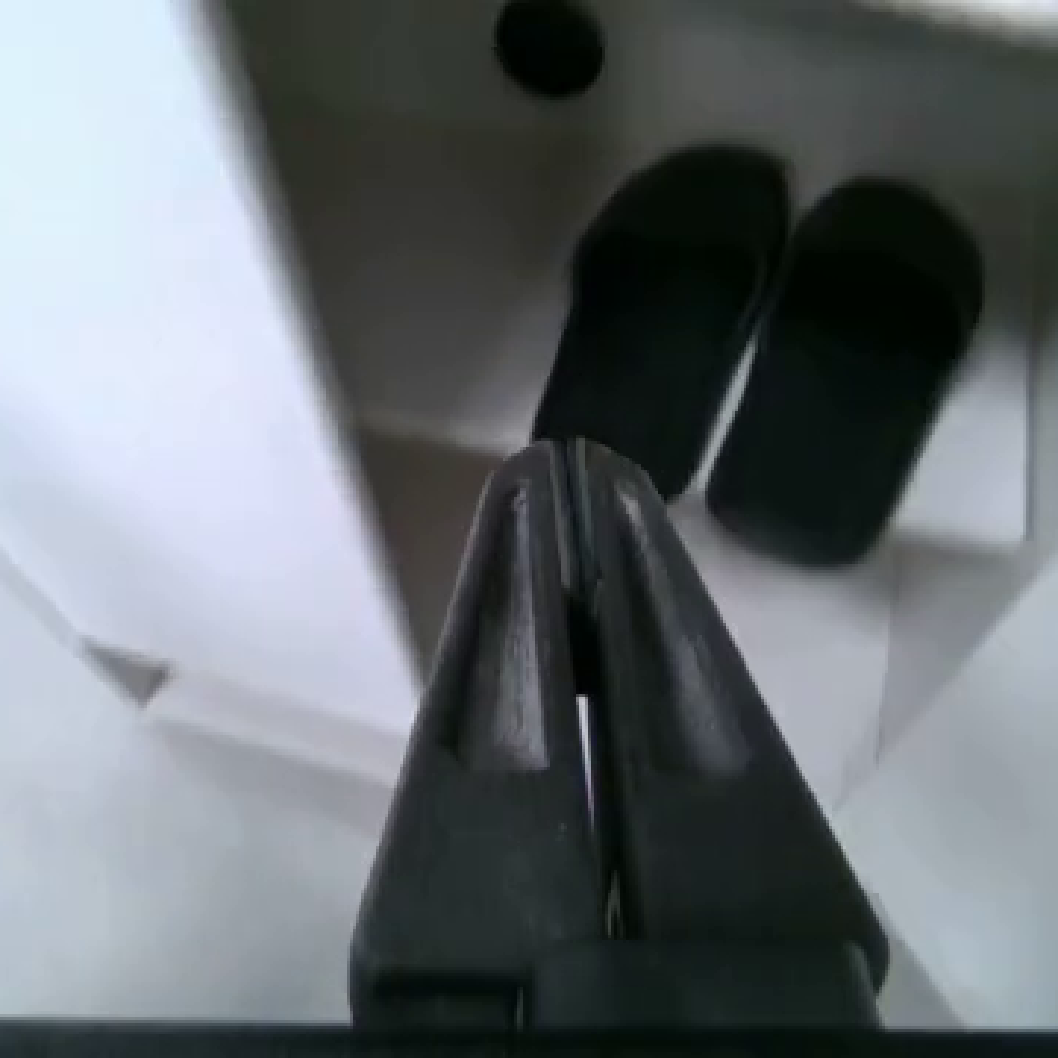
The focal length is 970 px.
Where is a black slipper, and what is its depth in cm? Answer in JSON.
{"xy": [683, 245], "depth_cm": 48.9}
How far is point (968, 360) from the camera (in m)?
0.49
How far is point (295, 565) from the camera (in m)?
0.49
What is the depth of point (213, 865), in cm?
78.8
